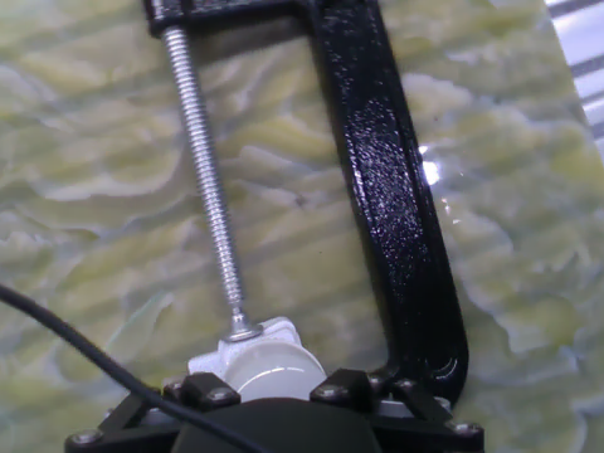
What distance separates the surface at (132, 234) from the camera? about 0.323 metres
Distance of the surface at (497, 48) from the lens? about 0.351 metres
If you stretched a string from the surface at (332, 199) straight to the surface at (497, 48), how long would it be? about 0.138 metres
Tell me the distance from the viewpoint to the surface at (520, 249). about 0.349 metres
